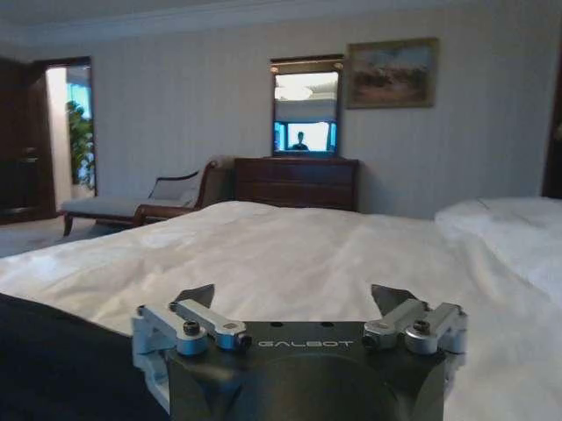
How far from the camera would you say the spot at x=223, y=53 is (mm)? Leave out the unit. 3662
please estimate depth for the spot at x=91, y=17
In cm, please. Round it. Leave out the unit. 394
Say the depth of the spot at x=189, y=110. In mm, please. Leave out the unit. 3861
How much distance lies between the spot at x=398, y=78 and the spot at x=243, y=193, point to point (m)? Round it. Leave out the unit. 1.81
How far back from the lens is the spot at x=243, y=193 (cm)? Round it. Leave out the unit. 326
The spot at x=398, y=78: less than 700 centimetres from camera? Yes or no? Yes.
